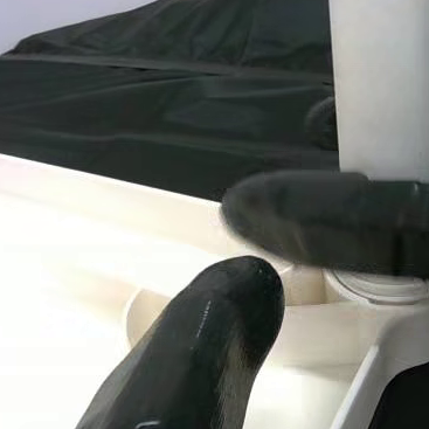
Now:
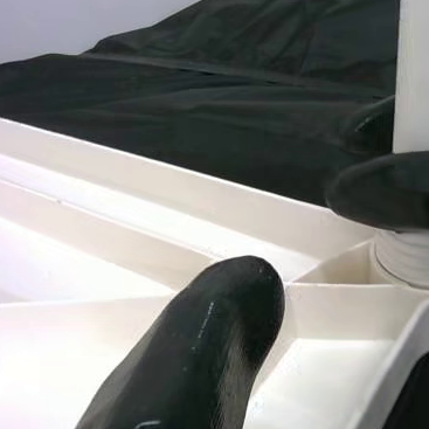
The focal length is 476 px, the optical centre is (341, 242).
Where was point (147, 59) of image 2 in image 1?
[75, 57]
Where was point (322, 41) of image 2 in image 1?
[263, 28]
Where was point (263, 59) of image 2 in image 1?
[202, 50]
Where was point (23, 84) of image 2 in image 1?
out of view
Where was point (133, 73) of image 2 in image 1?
[59, 73]
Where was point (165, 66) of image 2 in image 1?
[94, 64]
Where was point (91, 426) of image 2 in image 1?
on the gripper
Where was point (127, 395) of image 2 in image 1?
on the gripper
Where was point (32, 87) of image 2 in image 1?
out of view
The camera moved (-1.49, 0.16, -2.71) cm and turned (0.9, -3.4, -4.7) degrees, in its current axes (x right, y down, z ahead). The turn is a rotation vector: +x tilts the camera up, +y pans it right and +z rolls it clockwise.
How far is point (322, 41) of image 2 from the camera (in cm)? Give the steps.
In image 1: (263, 28)
Lens distortion: small
With the camera's turn undone = (263, 28) rotated by (-0.9, 3.4, 4.7) degrees = (309, 34)
Disparity in x = 309 - 322 = -13 px
Pixels from centre = 309 - 341 = -32 px
Depth = (focal length * move right - pixels from centre * move ahead) / disparity = (476 * (-1.49) - (-32) * (-2.71)) / (-13) = (-709.24 - 86.72) / (-13) = -795.96 / (-13) = 61.2 cm
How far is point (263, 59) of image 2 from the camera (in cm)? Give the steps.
In image 1: (202, 50)
Lens distortion: small
With the camera's turn undone = (202, 50) rotated by (-0.9, 3.4, 4.7) degrees = (248, 52)
Disparity in x = 248 - 263 = -15 px
Pixels from centre = 248 - 341 = -93 px
Depth = (focal length * move right - pixels from centre * move ahead) / disparity = (476 * (-1.49) - (-93) * (-2.71)) / (-15) = (-709.24 - 252.03) / (-15) = -961.27 / (-15) = 64.1 cm
